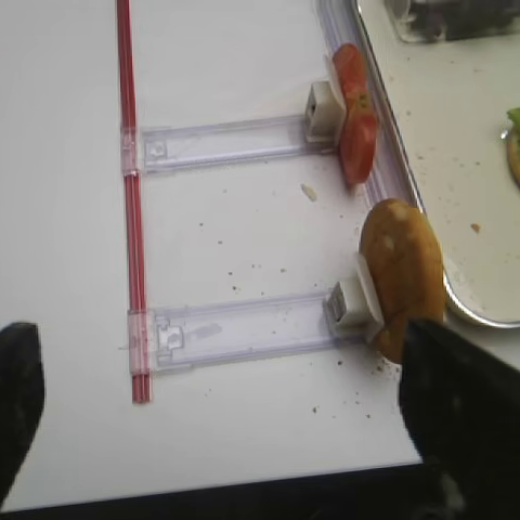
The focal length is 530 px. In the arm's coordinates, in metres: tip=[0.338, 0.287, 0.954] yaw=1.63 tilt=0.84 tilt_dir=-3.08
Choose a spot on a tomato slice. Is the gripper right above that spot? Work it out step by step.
Tomato slice: at (355, 148)
Spot straight below the gripper: (217, 443)
Error right in the picture ≈ 0.087 m
Error up in the picture ≈ 0.167 m
Picture right, in the arm's axes = (cos(yaw), sin(yaw)) = (cos(1.63), sin(1.63)) = (-0.059, 0.998)
Picture up, in the arm's axes = (-sin(yaw), cos(yaw)) = (-0.998, -0.059)
Move = error right × picture right + error up × picture up = 0.087 × (-0.059, 0.998) + 0.167 × (-0.998, -0.059) = (-0.172, 0.077) m
Goal = tip + move = (0.338, 0.287) + (-0.172, 0.077) = (0.166, 0.364) m
Distance to move = √((-0.172)² + 0.077²) = 0.188 m
Lined up (within 0.02 m)? 0.188 ≥ 0.02, so no
